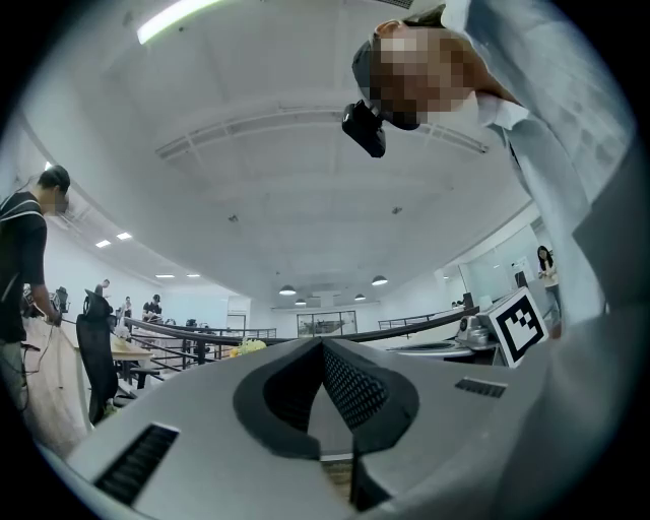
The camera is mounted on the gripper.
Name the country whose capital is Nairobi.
Kenya
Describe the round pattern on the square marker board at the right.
The pattern on the marker board isn't round; it's made of blocky black and white squares.
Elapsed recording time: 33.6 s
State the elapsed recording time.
33.6 seconds
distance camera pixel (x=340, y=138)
1.95 metres from the camera.
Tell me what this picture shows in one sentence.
A fisheye camera view looks past a dark gripper into a bright white workspace with several people at and around tables.
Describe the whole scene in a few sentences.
A wide fisheye view shows a large, bright indoor space with white walls, a white ceiling and dark railings. A person in a light top wearing a cap and a head-mounted device leans in from the upper right, while someone in a dark shirt stands at a table on the left. More people are in the background, and dark gripper parts sit at the bottom centre.
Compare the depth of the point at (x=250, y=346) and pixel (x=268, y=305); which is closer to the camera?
It's the point at (x=250, y=346).
